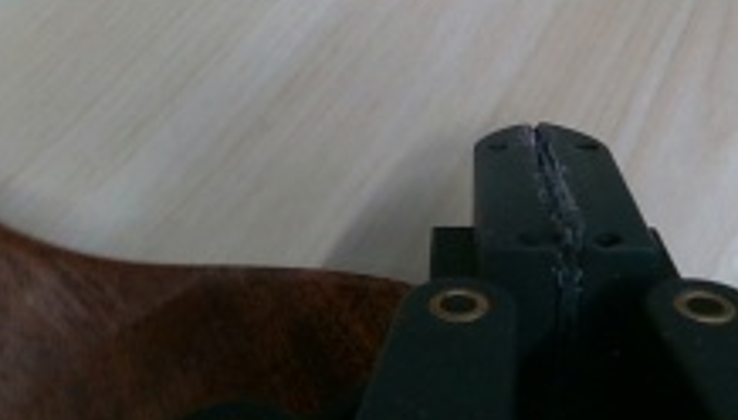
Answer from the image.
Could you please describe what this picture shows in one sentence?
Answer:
A black gripper is seen over a pale wood-grain surface, with a dark brown, curved-edged object at the lower left.
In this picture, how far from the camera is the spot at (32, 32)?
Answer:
about 13.0 centimeters
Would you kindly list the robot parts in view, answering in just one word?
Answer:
Gripper
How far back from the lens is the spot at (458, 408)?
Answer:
about 6.0 centimeters
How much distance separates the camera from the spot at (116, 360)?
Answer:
about 9.3 centimeters
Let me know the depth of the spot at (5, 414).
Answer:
about 9.2 centimeters
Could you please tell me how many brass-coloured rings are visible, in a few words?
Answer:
Two rings
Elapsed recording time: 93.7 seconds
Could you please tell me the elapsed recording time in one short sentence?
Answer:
The elapsed recording time is 93.7 seconds.
